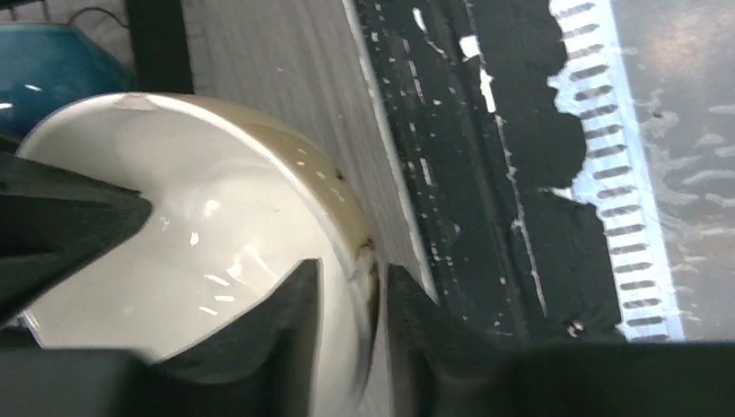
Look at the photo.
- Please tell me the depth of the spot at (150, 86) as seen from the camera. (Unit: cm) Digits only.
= 28.8
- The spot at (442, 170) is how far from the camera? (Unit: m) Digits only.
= 0.300
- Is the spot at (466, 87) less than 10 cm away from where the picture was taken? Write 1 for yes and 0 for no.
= 0
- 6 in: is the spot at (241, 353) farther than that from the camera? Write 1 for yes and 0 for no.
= 0
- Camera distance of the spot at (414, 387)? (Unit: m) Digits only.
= 0.076
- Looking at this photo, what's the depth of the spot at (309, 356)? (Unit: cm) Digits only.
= 12.1
